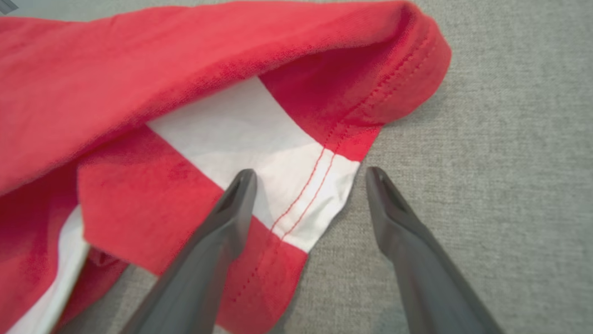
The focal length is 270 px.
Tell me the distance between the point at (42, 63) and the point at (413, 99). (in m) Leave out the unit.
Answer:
0.159
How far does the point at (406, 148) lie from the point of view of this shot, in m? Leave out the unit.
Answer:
0.113
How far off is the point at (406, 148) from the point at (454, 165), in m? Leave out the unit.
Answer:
0.019
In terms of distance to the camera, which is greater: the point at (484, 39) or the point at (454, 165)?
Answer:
point at (484, 39)
